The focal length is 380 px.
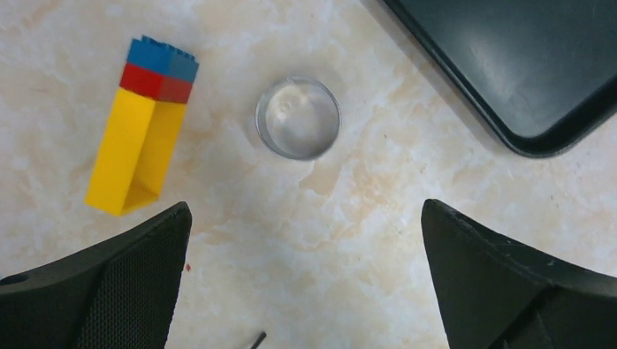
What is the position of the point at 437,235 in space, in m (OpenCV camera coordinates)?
(0.045, 0.021, 0.134)

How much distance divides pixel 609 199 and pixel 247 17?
14.14 inches

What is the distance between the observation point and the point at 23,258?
0.38m

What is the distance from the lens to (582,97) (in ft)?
1.06

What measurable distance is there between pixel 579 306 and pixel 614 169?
1.141ft

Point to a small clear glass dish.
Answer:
(299,118)

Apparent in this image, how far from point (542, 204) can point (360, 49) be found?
21.3 cm

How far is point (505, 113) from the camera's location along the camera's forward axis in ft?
1.08

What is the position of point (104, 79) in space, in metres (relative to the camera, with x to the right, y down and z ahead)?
(-0.190, -0.088, 0.350)

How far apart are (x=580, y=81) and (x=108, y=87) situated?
1.380ft

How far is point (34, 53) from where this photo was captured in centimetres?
35.1

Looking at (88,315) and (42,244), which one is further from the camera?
(42,244)

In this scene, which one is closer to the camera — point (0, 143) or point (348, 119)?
point (348, 119)

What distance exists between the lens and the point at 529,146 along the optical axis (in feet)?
1.06

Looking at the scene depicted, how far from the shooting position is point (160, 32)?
0.34 metres

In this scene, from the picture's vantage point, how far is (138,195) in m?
0.33

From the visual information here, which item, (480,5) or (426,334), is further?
(426,334)

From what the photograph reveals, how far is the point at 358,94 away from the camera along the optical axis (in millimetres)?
337
